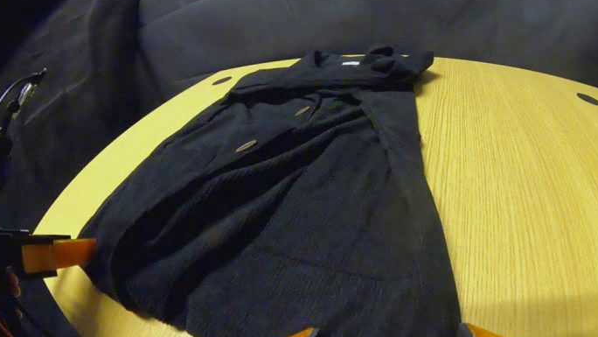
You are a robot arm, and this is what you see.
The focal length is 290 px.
the spot at pixel (366, 292) depth (from camera): 13.5 cm
camera proximity the spot at pixel (256, 190) vs the spot at pixel (370, 291): The spot at pixel (370, 291)
depth to the spot at pixel (285, 331): 12.7 cm
Distance (the spot at pixel (593, 168), the spot at pixel (285, 331)): 31.3 cm
nearer the camera, the spot at pixel (307, 66) or the spot at pixel (593, 168): The spot at pixel (593, 168)
distance camera to the spot at pixel (372, 189): 20.4 cm
estimated 3D distance, the spot at pixel (370, 291) to the spot at pixel (256, 190): 12.0 cm
distance between the spot at pixel (372, 189) and the spot at pixel (307, 66): 40.0 cm
